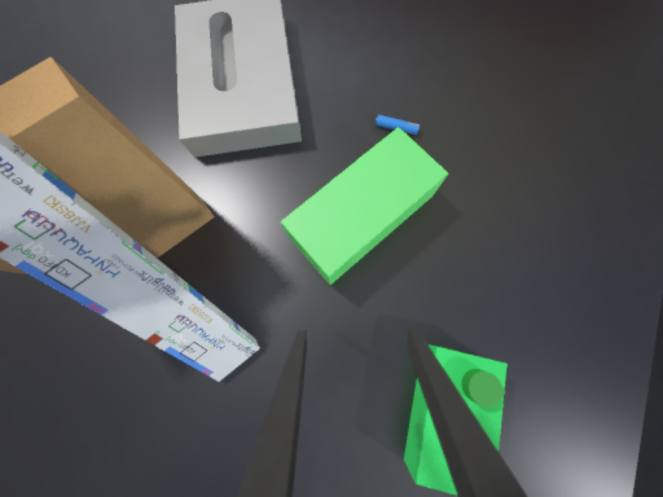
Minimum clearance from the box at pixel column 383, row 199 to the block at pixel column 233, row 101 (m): 0.074
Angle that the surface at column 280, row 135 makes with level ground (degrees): 90
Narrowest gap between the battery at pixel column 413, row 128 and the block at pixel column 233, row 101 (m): 0.079
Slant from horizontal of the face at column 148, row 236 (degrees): 90
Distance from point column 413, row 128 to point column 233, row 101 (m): 0.181
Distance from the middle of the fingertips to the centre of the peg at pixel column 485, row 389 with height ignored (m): 0.101
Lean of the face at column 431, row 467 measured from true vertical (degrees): 90
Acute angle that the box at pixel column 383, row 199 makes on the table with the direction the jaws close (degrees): 40
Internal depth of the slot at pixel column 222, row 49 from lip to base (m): 0.019
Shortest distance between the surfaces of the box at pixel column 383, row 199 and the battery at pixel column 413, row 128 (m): 0.029
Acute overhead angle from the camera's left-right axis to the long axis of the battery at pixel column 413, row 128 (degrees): 17
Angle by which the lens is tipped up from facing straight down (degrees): 14
